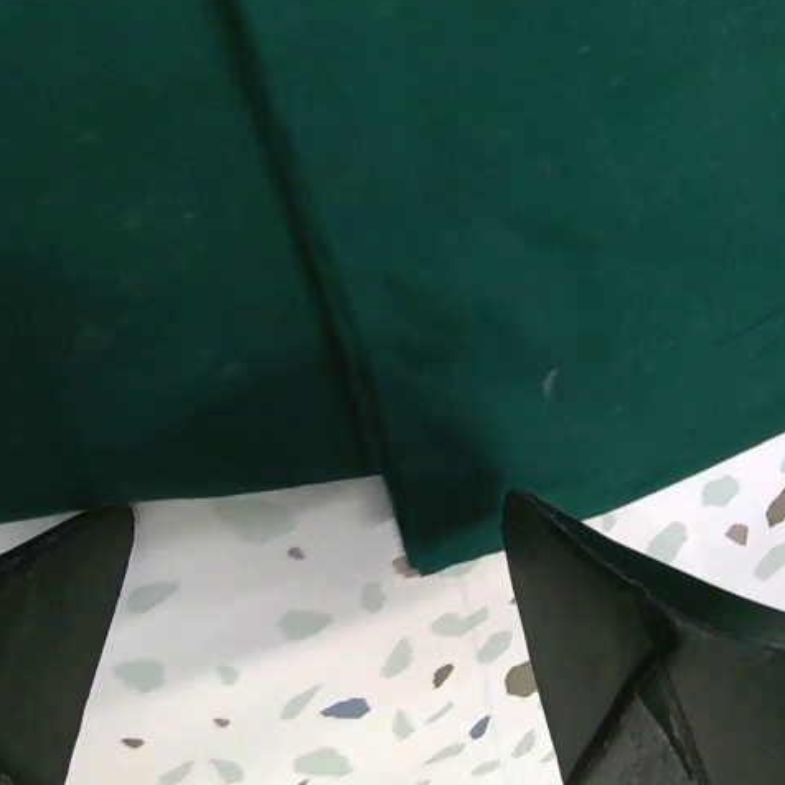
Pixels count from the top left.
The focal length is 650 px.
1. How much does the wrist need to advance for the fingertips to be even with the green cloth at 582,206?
Still 4.1 cm.
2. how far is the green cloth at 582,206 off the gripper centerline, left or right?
5.8 cm right or so.
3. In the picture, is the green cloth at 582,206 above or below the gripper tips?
In the picture, the green cloth at 582,206 is above the gripper tips.
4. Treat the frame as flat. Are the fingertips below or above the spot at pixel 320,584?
In the frame, the fingertips are above the spot at pixel 320,584.
